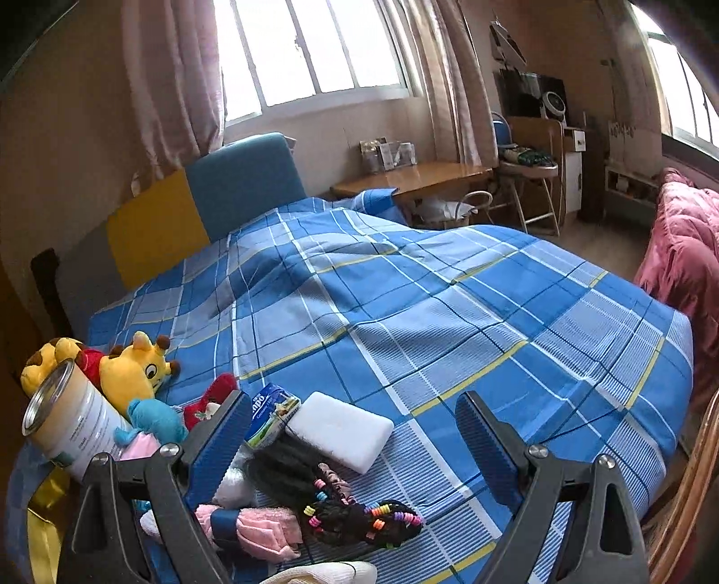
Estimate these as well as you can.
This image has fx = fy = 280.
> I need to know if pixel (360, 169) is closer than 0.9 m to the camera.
no
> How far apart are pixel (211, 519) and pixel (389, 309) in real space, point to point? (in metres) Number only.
0.342
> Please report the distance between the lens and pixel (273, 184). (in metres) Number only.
0.861
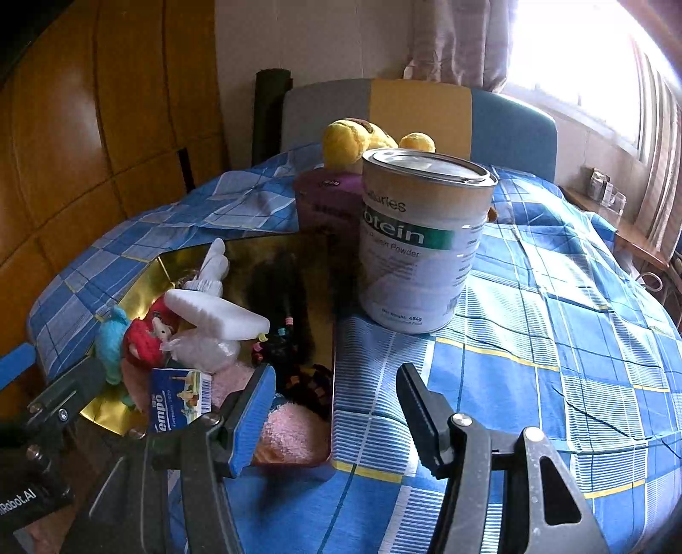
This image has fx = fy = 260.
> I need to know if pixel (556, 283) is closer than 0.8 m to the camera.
yes
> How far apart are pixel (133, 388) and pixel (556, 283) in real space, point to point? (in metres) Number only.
0.603
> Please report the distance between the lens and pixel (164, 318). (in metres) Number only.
0.222
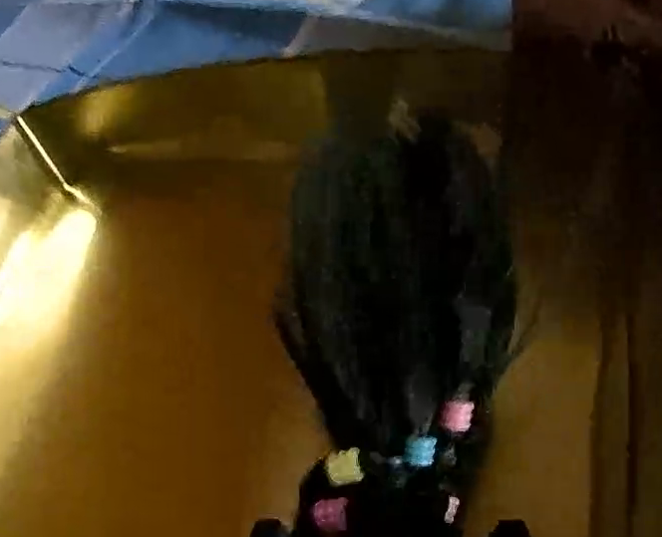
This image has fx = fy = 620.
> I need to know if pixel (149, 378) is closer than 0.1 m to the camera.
no
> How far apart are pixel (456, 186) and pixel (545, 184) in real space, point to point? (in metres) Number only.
0.075
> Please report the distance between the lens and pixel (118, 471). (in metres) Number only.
0.196
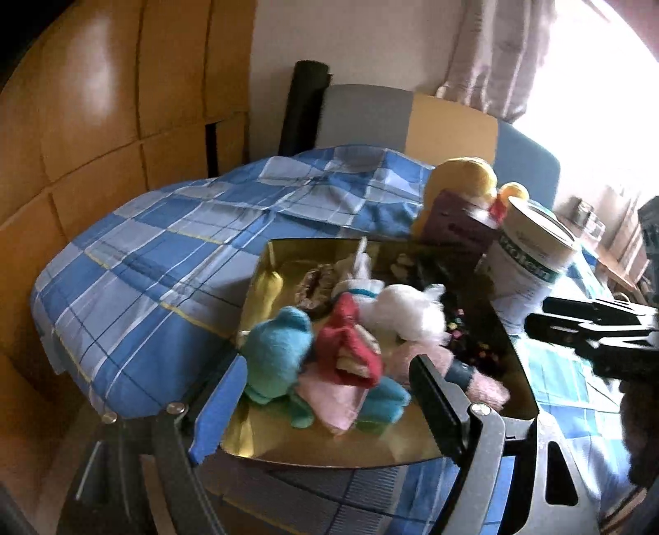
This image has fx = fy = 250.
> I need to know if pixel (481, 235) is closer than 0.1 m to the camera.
no
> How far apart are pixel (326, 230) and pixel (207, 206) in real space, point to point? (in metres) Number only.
0.297
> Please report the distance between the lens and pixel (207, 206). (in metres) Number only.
0.521
